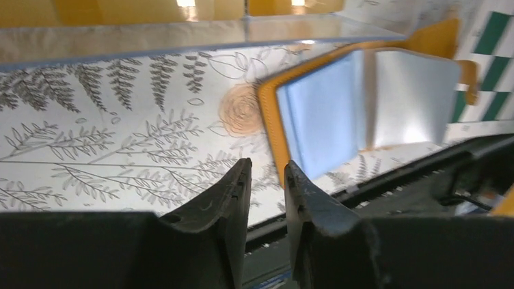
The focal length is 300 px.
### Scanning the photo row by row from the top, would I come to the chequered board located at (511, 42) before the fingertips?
yes

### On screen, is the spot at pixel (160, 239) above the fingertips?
no

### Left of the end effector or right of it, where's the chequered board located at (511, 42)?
right

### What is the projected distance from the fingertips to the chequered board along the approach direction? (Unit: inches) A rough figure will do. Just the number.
7

